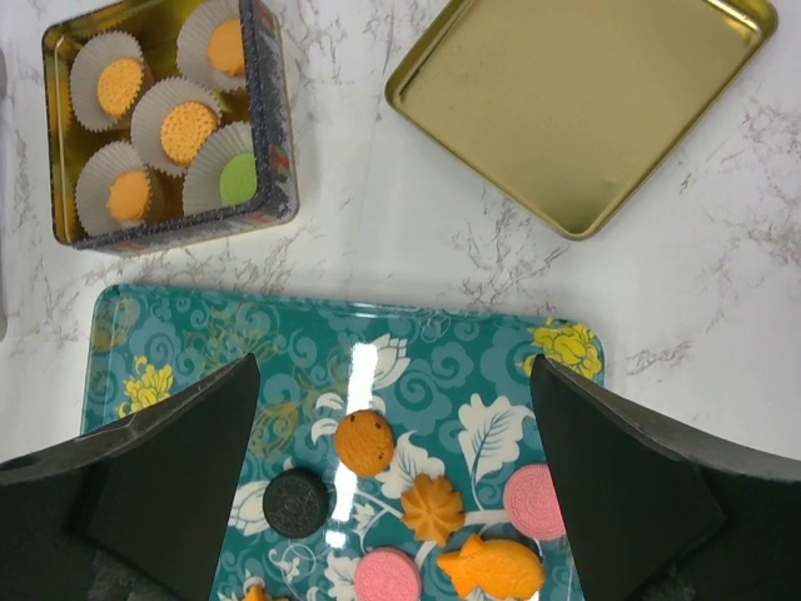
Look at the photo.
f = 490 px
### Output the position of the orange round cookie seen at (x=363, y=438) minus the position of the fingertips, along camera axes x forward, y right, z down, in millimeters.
(174, -21, 70)

